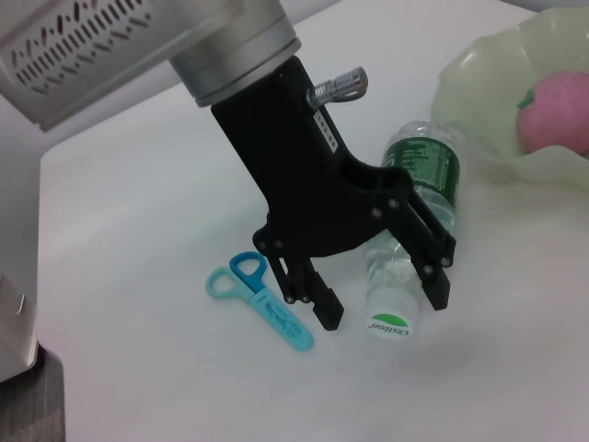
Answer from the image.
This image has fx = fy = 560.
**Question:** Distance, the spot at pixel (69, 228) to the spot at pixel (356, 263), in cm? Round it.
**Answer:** 34 cm

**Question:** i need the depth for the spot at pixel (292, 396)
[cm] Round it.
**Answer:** 35 cm

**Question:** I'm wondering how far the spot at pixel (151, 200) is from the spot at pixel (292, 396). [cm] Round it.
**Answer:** 31 cm

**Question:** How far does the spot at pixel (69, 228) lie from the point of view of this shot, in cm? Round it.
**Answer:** 60 cm

